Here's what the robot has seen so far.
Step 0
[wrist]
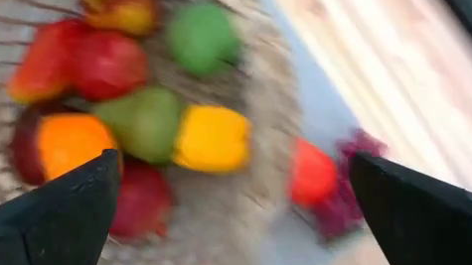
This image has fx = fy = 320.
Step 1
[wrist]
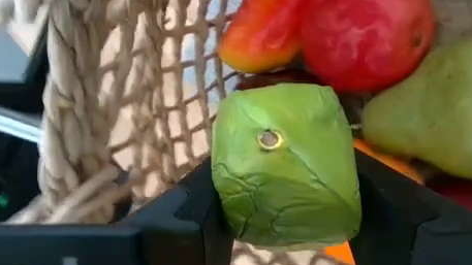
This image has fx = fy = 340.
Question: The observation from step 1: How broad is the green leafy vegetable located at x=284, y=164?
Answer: Probably around 0.032 meters.

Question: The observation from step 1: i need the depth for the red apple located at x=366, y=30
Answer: Depth: 0.187 meters.

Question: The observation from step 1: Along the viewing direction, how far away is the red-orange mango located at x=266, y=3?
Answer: Approximately 0.230 meters.

